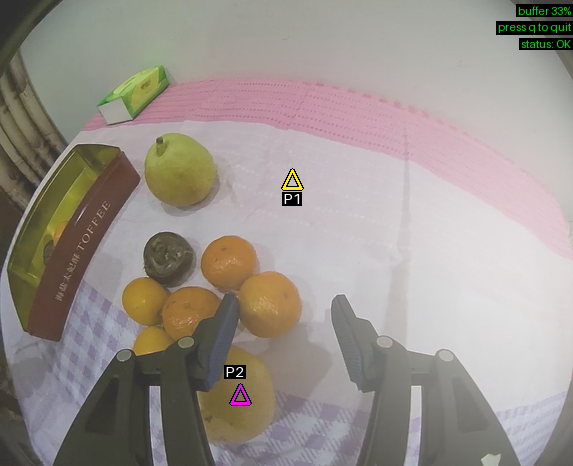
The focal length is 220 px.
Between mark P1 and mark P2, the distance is 18 cm.
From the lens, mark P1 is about 20 cm away.
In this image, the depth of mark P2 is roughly 9 cm.
